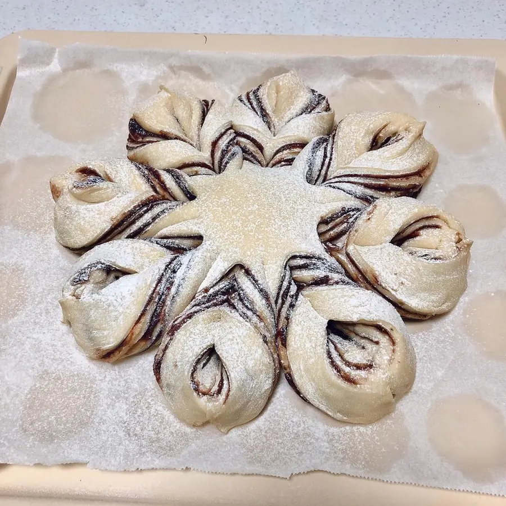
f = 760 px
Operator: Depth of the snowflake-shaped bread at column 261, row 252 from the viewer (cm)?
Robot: 48.9 centimetres
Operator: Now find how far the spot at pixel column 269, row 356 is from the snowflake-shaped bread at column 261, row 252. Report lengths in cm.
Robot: 6.8 centimetres
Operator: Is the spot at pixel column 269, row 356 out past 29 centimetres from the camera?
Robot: yes
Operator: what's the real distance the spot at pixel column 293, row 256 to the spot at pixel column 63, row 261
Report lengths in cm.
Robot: 16.5 centimetres
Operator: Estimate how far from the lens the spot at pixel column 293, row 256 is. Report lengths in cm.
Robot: 49.1 centimetres
